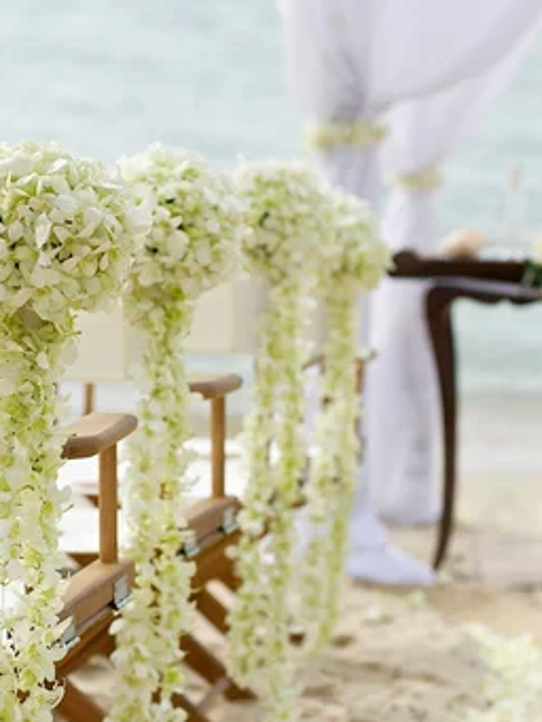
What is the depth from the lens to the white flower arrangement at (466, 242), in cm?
568.8
